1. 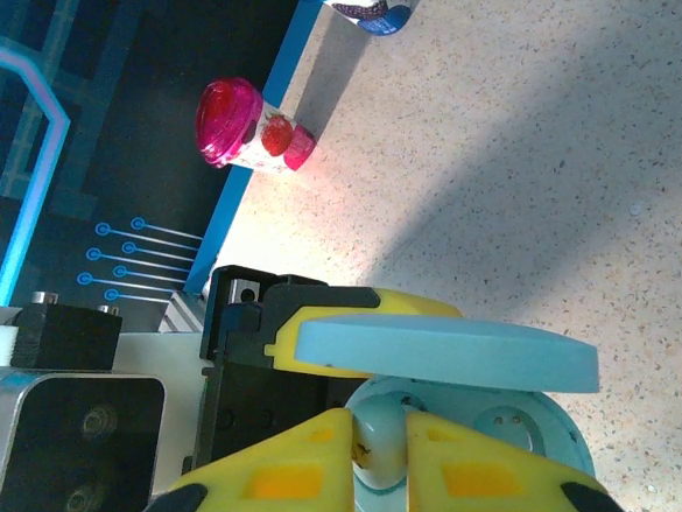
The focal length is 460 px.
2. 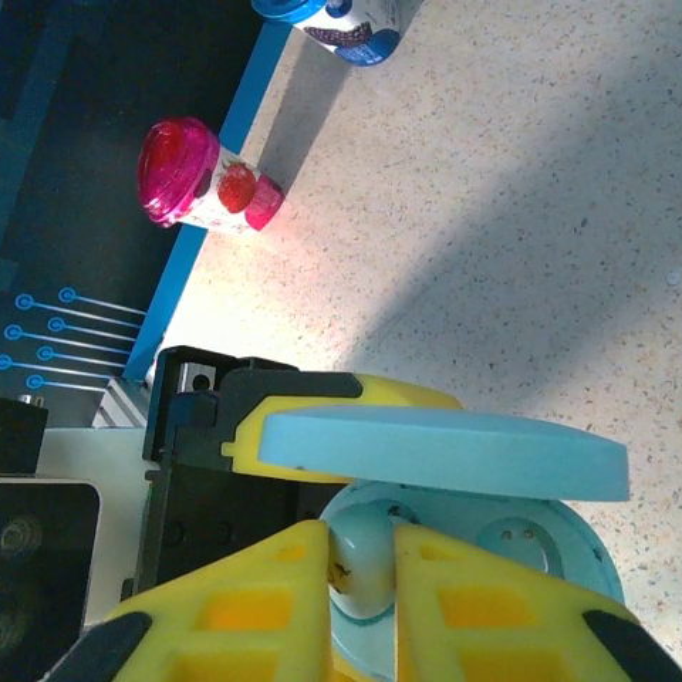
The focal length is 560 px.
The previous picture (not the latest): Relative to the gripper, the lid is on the left.
